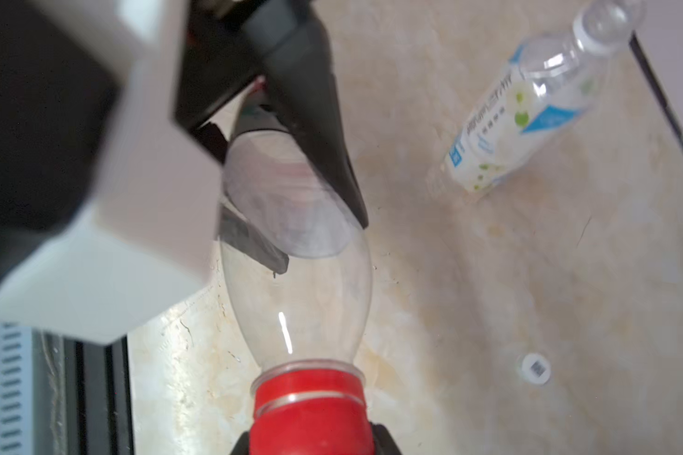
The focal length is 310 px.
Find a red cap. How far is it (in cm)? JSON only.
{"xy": [309, 433], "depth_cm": 7.2}
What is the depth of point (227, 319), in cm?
33.5
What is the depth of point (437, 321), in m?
0.339
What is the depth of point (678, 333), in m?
0.341
